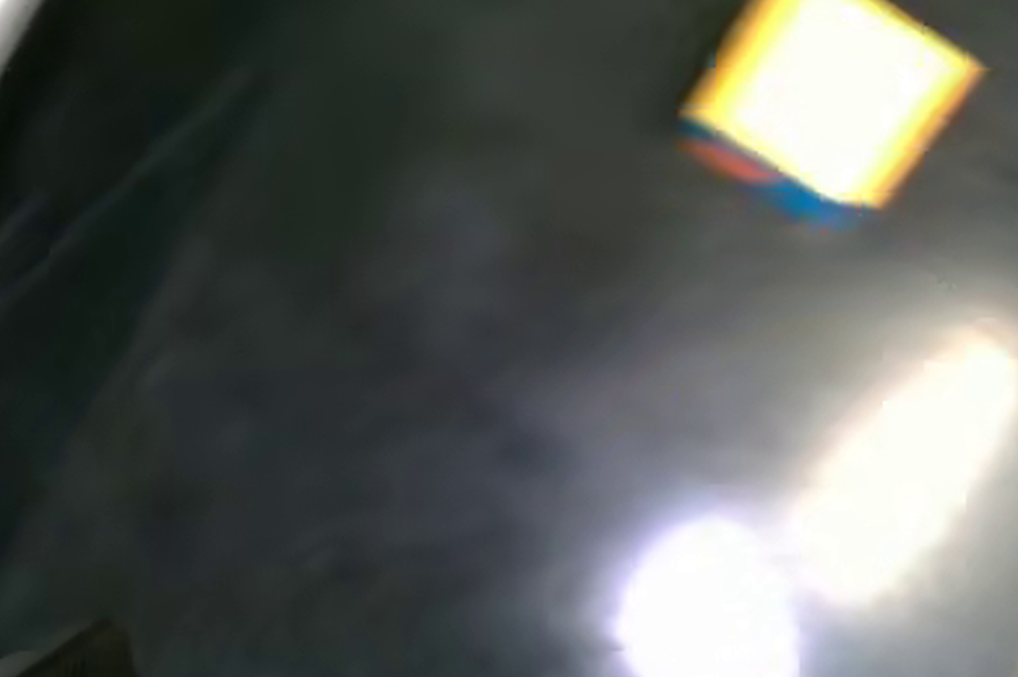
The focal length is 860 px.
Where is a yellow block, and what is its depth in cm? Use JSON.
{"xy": [831, 92], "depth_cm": 23.7}
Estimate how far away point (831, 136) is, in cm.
23.8
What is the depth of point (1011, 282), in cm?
28.3
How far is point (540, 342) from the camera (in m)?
0.304
